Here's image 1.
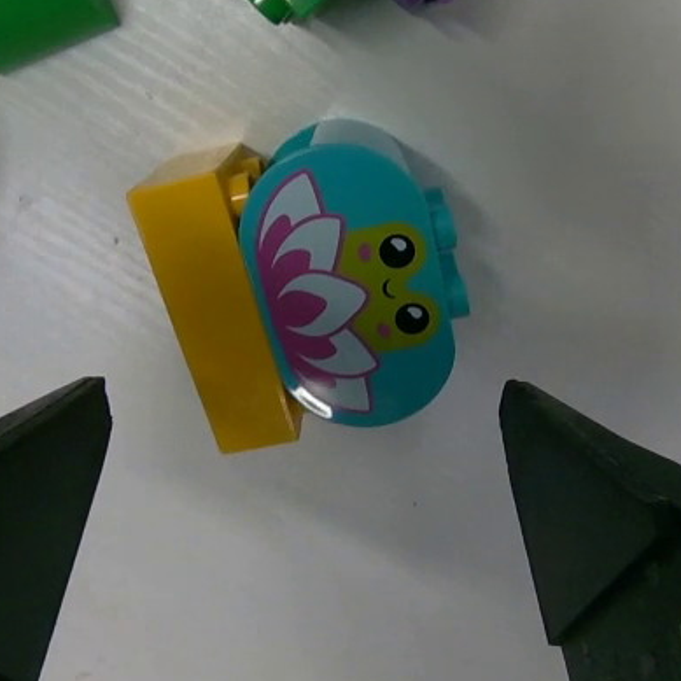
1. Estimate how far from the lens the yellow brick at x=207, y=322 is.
approximately 144 mm
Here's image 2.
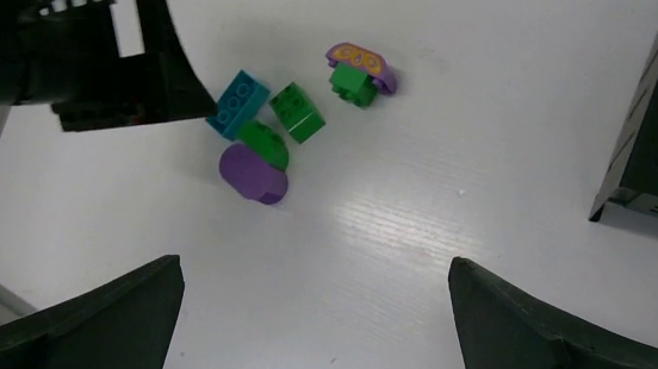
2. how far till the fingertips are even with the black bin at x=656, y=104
approximately 101 mm
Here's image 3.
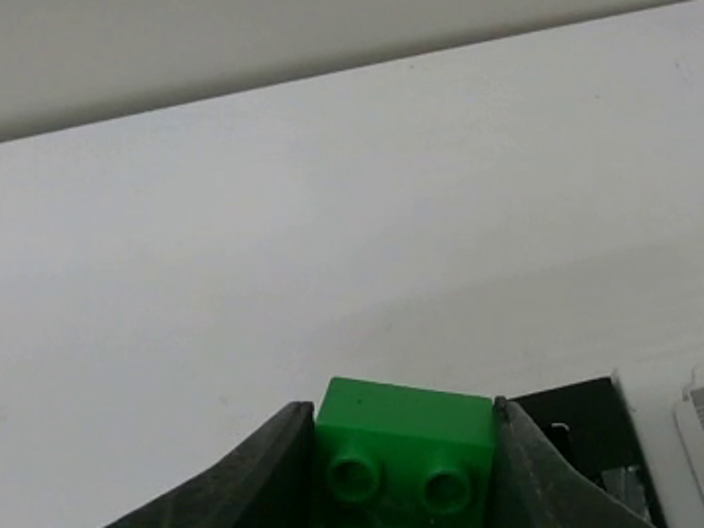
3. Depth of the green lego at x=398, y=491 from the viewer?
approximately 138 mm
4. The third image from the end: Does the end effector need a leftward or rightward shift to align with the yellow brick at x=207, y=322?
left
